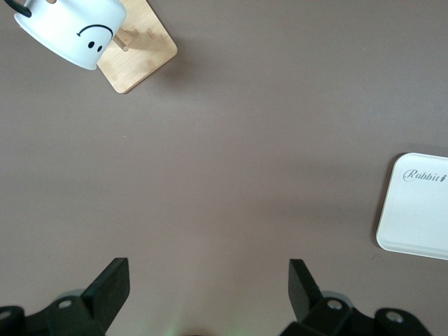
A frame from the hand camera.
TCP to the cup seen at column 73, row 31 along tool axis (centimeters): 15.6
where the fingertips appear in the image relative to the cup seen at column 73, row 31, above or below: below
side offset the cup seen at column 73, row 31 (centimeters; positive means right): -16.1
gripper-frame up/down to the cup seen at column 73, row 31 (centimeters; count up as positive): 20.5
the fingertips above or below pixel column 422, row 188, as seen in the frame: below
